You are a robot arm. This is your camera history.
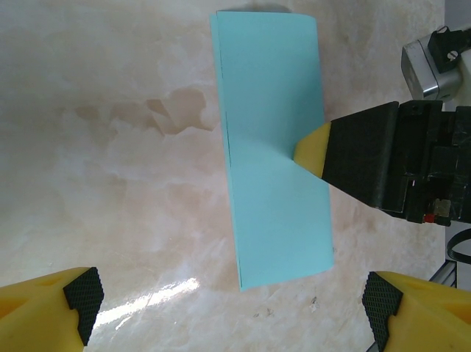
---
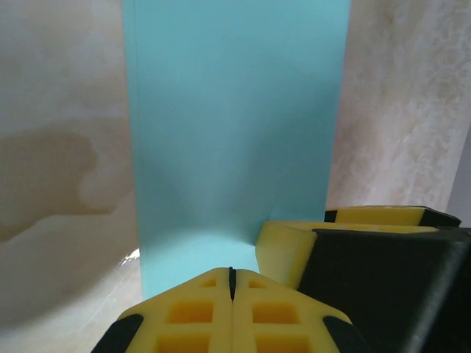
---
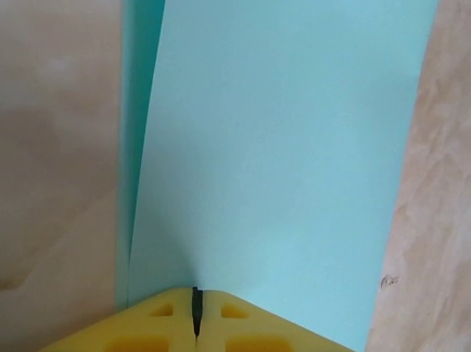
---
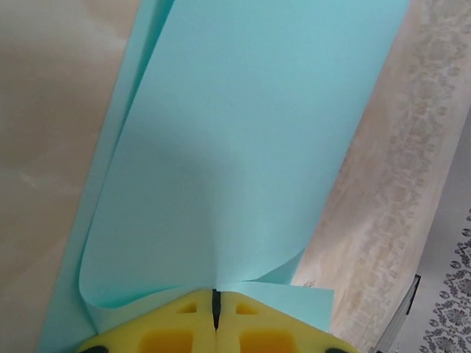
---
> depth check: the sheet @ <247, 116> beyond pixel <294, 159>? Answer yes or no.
No.
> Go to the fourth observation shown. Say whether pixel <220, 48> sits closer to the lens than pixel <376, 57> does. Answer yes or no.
Yes.
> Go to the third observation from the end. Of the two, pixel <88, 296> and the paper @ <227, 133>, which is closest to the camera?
Pixel <88, 296> is the nearer one.
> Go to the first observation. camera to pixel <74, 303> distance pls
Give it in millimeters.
Its depth is about 80 mm.
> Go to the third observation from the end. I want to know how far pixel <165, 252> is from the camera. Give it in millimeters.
Pixel <165, 252> sits about 108 mm away.
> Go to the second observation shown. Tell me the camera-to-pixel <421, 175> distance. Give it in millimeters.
333 mm or so.
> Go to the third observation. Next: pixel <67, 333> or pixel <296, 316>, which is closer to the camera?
The closer one is pixel <67, 333>.
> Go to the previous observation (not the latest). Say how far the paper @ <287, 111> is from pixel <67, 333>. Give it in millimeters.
Roughly 66 mm.
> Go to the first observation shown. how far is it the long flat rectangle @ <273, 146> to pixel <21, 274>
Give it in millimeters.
The distance is about 174 mm.
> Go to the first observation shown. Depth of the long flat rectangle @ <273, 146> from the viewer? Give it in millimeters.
The depth is 226 mm.
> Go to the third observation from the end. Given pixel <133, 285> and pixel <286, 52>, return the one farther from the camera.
That would be pixel <286, 52>.
